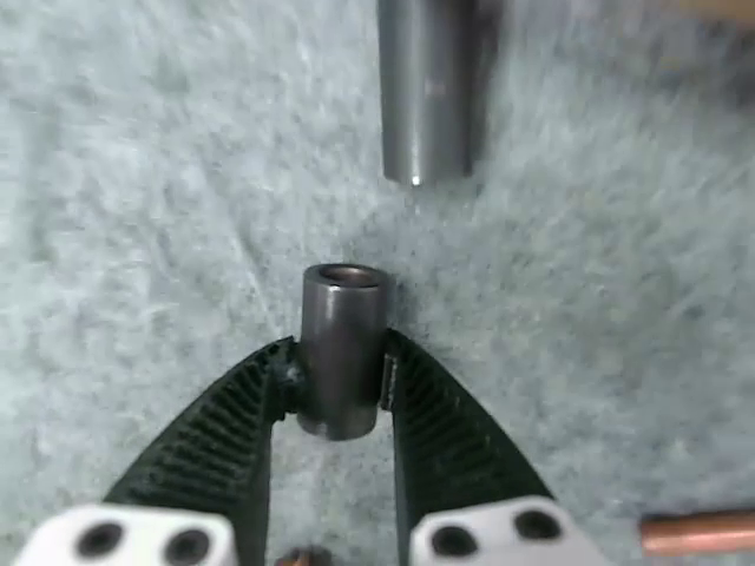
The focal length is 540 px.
the dark sleeve estimated length: 4.0 centimeters
the dark sleeve est. width: 1.9 centimeters
